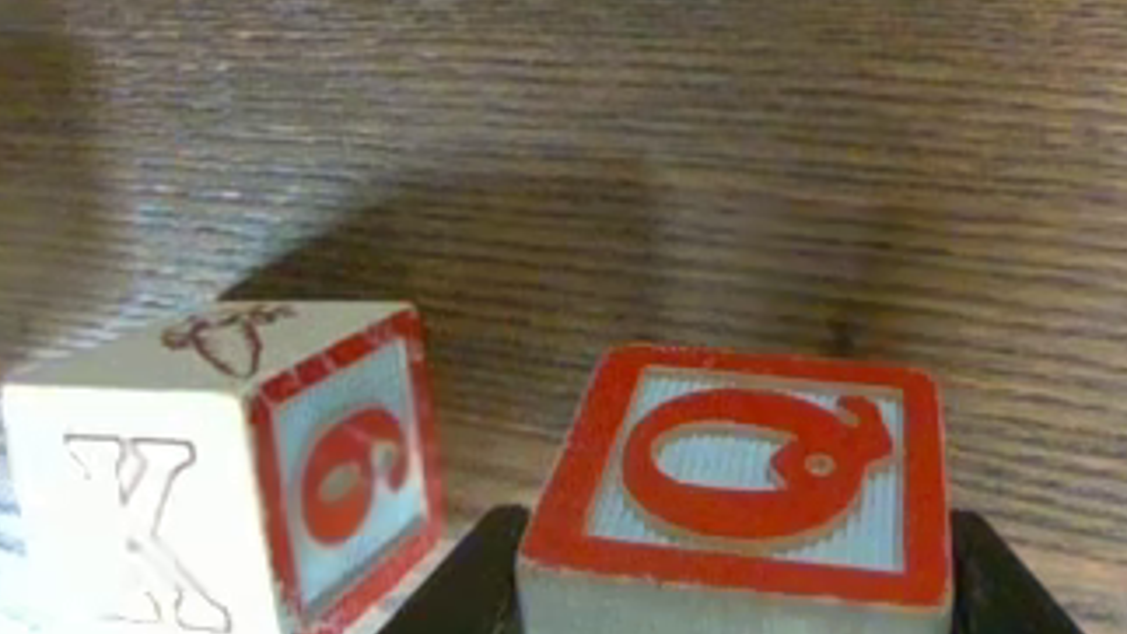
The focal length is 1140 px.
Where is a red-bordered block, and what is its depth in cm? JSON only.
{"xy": [747, 478], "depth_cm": 8.4}
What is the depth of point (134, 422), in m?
0.11
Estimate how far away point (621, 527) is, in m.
0.08
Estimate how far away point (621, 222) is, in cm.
12.3
